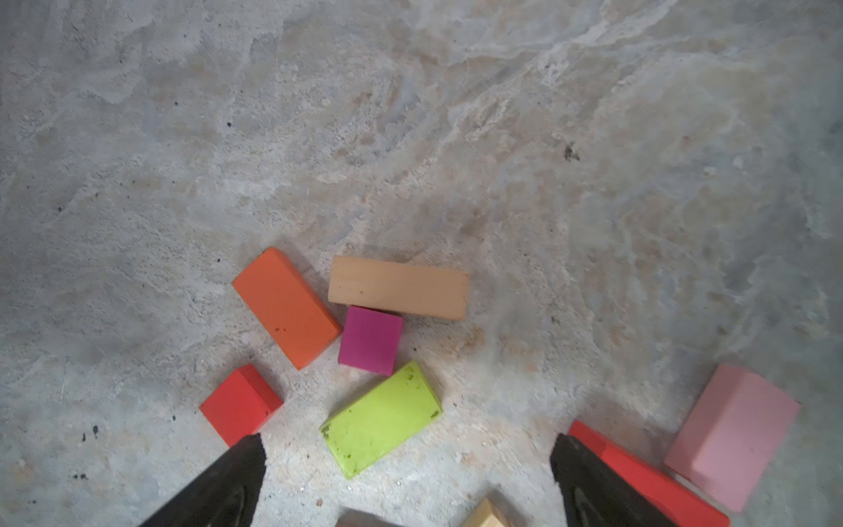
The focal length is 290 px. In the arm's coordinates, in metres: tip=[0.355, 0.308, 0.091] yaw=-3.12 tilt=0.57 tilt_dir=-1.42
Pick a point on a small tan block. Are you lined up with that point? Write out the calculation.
Small tan block: pixel (376, 284)
Going straight down, the gripper lands at: (413, 399)
Offset right in the picture: about -0.020 m
Offset up in the picture: about 0.056 m
Picture right, in the arm's axes = (cos(yaw), sin(yaw)) = (cos(-3.12), sin(-3.12)) = (-1.000, -0.022)
Picture up, in the arm's axes = (-sin(yaw), cos(yaw)) = (0.022, -1.000)
Move = offset right * picture right + offset up * picture up = -0.020 * (-1.000, -0.022) + 0.056 * (0.022, -1.000) = (0.021, -0.056) m
Target = tip + move = (0.355, 0.308) + (0.021, -0.056) = (0.376, 0.252) m
Distance to move = sqrt(0.021^2 + (-0.056)^2) = 0.060 m
Lined up (within 0.02 m)? 0.060 >= 0.02, so no
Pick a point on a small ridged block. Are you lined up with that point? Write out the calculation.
Small ridged block: pixel (387, 416)
Going straight down, the gripper lands at: (413, 399)
Offset right in the picture: about -0.013 m
Offset up in the picture: about -0.008 m
Picture right, in the arm's axes = (cos(yaw), sin(yaw)) = (cos(-3.12), sin(-3.12)) = (-1.000, -0.022)
Picture up, in the arm's axes = (-sin(yaw), cos(yaw)) = (0.022, -1.000)
Move = offset right * picture right + offset up * picture up = -0.013 * (-1.000, -0.022) + (-0.008) * (0.022, -1.000) = (0.013, 0.008) m
Target = tip + move = (0.355, 0.308) + (0.013, 0.008) = (0.368, 0.316) m
Distance to move = sqrt(0.013^2 + 0.008^2) = 0.015 m
Lined up (within 0.02 m)? 0.015 < 0.02, so yes
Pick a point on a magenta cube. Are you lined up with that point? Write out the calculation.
Magenta cube: pixel (373, 328)
Going straight down, the gripper lands at: (413, 399)
Offset right in the picture: about -0.021 m
Offset up in the picture: about 0.034 m
Picture right, in the arm's axes = (cos(yaw), sin(yaw)) = (cos(-3.12), sin(-3.12)) = (-1.000, -0.022)
Picture up, in the arm's axes = (-sin(yaw), cos(yaw)) = (0.022, -1.000)
Move = offset right * picture right + offset up * picture up = -0.021 * (-1.000, -0.022) + 0.034 * (0.022, -1.000) = (0.022, -0.034) m
Target = tip + move = (0.355, 0.308) + (0.022, -0.034) = (0.377, 0.274) m
Distance to move = sqrt(0.022^2 + (-0.034)^2) = 0.040 m
Lined up (within 0.02 m)? 0.040 >= 0.02, so no
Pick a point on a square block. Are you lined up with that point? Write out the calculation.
Square block: pixel (241, 405)
Going straight down, the gripper lands at: (413, 399)
Offset right in the picture: about -0.092 m
Offset up in the picture: about -0.003 m
Picture right, in the arm's axes = (cos(yaw), sin(yaw)) = (cos(-3.12), sin(-3.12)) = (-1.000, -0.022)
Picture up, in the arm's axes = (-sin(yaw), cos(yaw)) = (0.022, -1.000)
Move = offset right * picture right + offset up * picture up = -0.092 * (-1.000, -0.022) + (-0.003) * (0.022, -1.000) = (0.092, 0.005) m
Target = tip + move = (0.355, 0.308) + (0.092, 0.005) = (0.447, 0.313) m
Distance to move = sqrt(0.092^2 + 0.005^2) = 0.092 m
Lined up (within 0.02 m)? 0.092 >= 0.02, so no
